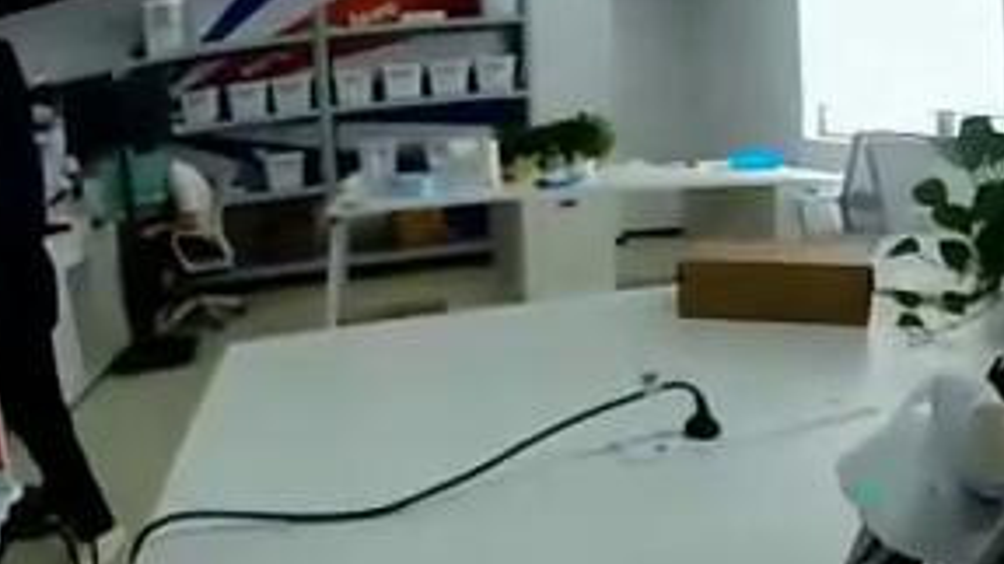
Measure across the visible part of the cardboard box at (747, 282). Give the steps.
Real span ≈ 29.5 cm
Endpoints: (680, 282), (872, 282)
Span in pixels = 872 - 680 = 192 px
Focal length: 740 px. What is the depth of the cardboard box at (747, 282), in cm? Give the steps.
Depth = focal length · real span / span in pixels = 740 · 29.5 / 192 = 113.7 cm
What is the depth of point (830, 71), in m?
4.432
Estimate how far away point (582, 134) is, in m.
3.559
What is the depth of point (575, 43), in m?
5.865
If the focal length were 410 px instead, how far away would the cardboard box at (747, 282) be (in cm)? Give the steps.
Depth = focal length · real span / span in pixels = 410 · 29.5 / 192 = 63.0 cm
